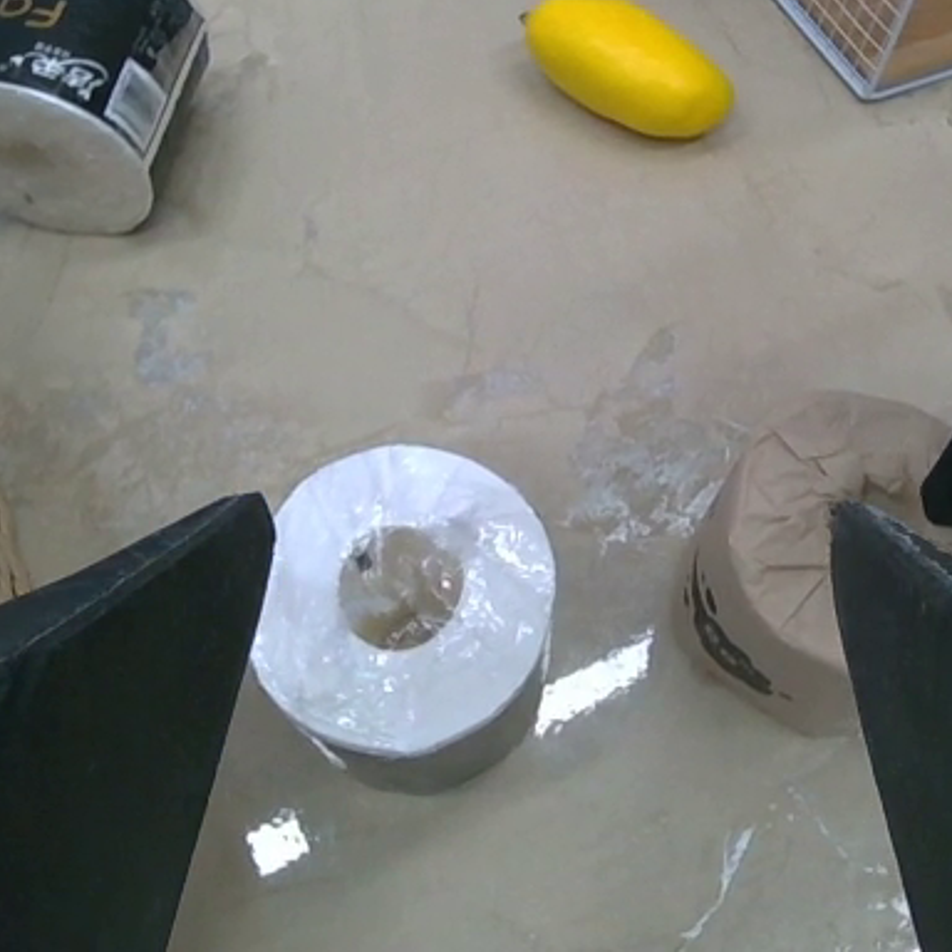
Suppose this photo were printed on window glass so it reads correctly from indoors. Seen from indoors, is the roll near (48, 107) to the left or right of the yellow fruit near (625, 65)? Left.
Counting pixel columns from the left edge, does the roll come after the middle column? No.
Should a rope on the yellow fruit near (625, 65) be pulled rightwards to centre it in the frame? No.
